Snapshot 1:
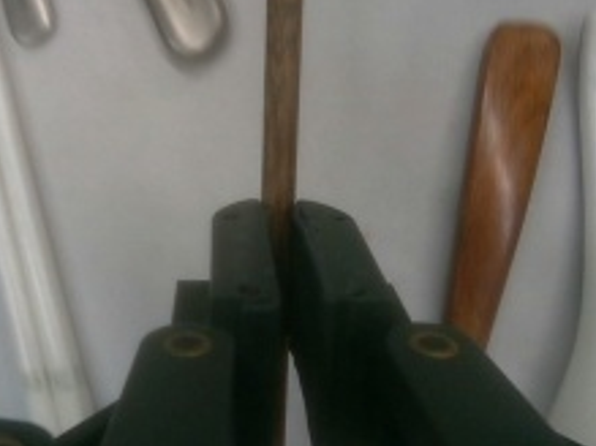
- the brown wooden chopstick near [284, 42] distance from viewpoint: 3.4 in
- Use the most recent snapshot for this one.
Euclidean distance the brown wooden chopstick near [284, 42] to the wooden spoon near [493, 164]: 2.7 in
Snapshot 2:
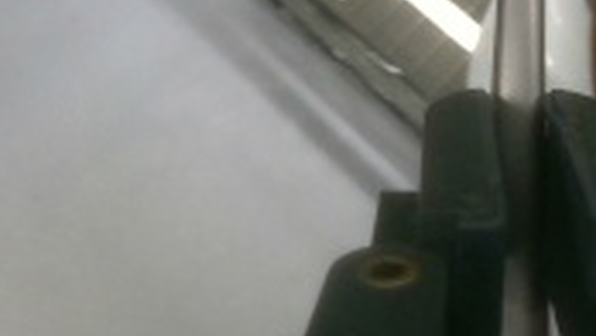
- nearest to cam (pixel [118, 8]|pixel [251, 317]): Pixel [251, 317]
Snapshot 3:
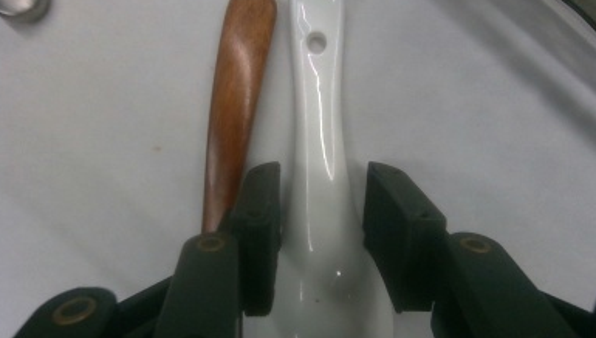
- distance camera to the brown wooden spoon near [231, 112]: 4.1 in
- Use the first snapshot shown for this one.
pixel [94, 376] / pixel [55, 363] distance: 0.4 in
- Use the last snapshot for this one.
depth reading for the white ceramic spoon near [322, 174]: 3.7 in
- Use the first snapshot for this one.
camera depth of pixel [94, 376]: 5.9 in
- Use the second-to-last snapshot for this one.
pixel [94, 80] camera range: 10.8 in
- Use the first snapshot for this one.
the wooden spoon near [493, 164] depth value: 5.4 in
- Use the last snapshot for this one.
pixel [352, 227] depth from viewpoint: 3.5 in
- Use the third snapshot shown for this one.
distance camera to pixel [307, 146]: 4.3 in
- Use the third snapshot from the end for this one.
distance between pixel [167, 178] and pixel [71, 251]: 1.3 in
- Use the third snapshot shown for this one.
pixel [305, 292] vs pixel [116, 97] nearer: Pixel [305, 292]
